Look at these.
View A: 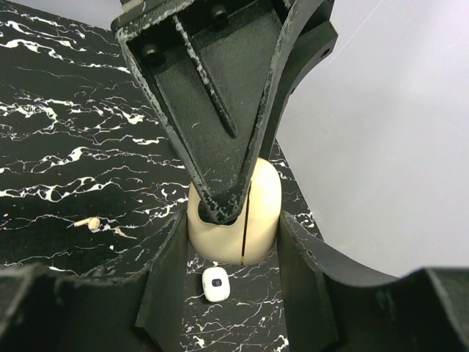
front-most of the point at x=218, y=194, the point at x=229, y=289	the point at x=218, y=194
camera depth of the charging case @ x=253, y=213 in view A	13.0 centimetres
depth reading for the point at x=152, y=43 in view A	10.9 centimetres
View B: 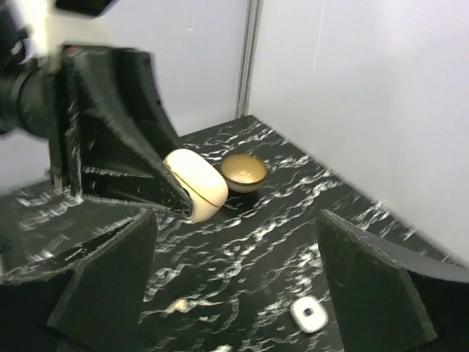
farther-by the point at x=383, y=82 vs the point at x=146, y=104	38.2 centimetres
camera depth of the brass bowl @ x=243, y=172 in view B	69.7 centimetres
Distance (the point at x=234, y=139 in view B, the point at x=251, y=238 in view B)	35.9 centimetres
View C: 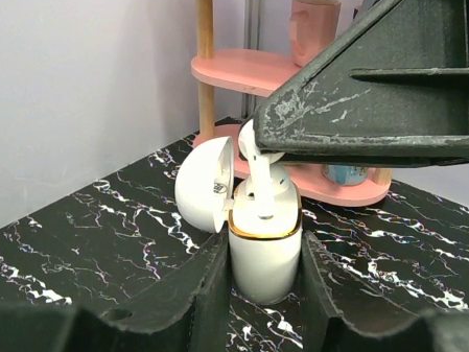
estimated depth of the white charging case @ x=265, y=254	11.6 centimetres
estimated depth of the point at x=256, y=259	11.7 centimetres
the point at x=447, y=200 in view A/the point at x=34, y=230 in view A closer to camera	the point at x=34, y=230 in view A
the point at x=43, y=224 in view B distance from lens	56.5 centimetres
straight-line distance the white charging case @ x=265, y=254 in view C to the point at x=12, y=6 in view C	58.6 centimetres
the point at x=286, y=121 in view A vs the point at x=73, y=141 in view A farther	the point at x=286, y=121 in view A
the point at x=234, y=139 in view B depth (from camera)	85.7 centimetres
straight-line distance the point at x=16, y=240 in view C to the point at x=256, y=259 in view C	62.0 centimetres
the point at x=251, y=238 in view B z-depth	59.3 centimetres
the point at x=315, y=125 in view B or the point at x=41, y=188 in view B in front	the point at x=41, y=188 in view B
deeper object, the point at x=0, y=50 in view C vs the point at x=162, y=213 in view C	the point at x=162, y=213 in view C
